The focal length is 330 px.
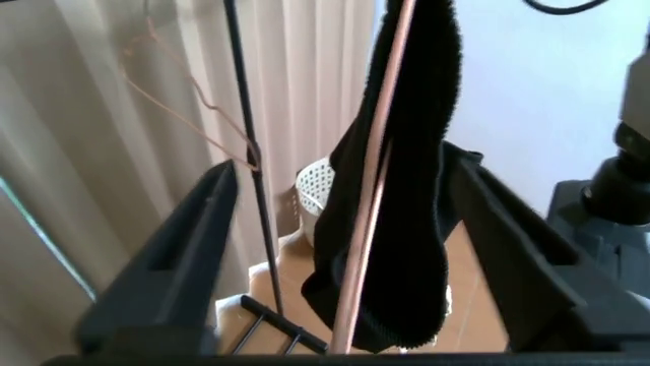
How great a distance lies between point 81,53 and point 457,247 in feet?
4.89

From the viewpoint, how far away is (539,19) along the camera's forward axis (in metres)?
1.10

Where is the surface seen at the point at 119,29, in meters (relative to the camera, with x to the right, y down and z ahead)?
(-0.392, -0.297, 0.636)

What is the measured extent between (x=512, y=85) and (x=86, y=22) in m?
1.33

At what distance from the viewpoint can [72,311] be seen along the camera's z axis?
0.73 m

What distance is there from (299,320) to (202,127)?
31.79 inches

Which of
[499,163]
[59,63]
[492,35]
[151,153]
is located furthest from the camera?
[499,163]

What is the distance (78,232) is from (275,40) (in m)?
0.71

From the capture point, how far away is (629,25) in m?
0.99

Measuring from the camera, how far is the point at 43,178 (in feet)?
1.97

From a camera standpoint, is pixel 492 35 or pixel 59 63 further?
pixel 492 35

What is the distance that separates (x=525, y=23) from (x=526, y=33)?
1.21 inches

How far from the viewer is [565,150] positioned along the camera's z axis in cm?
128.3

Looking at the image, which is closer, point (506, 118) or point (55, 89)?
point (55, 89)

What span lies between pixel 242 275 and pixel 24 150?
835mm

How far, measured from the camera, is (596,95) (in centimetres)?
112.9

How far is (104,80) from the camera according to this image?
64.1cm

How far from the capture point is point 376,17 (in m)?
1.44

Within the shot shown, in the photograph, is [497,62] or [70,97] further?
[497,62]

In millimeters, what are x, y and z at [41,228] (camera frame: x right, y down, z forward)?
(-534, 86, 622)

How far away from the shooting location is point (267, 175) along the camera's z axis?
1195 mm

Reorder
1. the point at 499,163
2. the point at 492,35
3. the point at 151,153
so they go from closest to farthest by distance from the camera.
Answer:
1. the point at 151,153
2. the point at 492,35
3. the point at 499,163

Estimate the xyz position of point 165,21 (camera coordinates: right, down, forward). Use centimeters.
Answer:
(-33.6, -34.7, 70.5)
